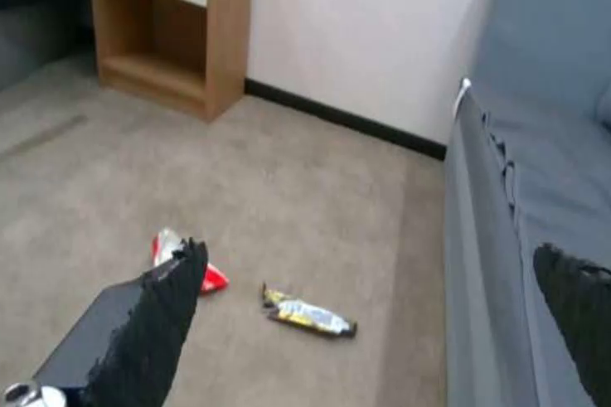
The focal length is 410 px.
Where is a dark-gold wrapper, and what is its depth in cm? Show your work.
Pixel: (310, 315)
Edge pixels: (263, 299), (354, 335)
Size in the image = √((354 - 263)² + (335 - 299)²) = 98 px
True size ≈ 19.0 cm
Distance from the camera = focal length × true size / size in the image = 410 × 19.0 / 98 = 79.5 cm
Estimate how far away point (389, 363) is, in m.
0.79
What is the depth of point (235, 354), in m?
0.72
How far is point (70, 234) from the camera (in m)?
0.83
